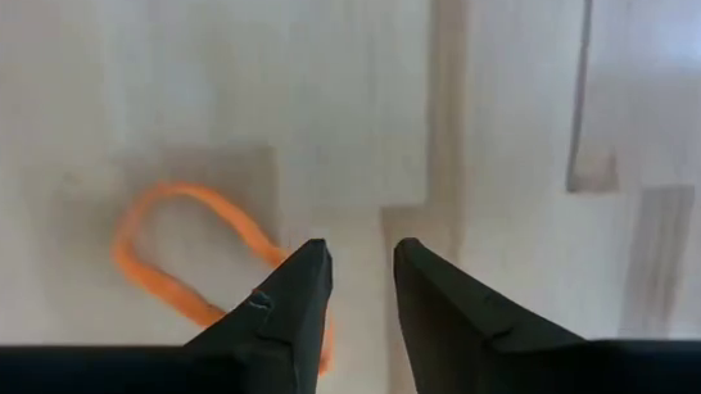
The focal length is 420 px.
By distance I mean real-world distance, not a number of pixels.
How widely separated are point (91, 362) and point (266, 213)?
88 millimetres

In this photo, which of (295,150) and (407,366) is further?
(407,366)

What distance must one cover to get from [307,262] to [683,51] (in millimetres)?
125

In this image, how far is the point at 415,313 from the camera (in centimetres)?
9.0

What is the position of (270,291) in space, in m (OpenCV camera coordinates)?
(-0.014, 0.017, 0.074)

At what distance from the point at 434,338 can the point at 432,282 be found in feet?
0.034

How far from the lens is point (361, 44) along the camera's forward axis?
11.3 cm

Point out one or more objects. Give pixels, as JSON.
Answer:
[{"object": "orange rubber band", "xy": [182, 256]}]

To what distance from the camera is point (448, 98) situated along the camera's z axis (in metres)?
0.120

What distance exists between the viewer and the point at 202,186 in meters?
0.116

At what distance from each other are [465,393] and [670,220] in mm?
112

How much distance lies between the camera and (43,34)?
102mm

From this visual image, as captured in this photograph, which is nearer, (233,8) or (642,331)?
(233,8)

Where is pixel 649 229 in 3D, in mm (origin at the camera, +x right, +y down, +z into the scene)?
(96, 10, 139)

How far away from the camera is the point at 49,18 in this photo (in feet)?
0.332

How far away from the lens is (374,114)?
11.8 cm

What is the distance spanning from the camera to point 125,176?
0.113m
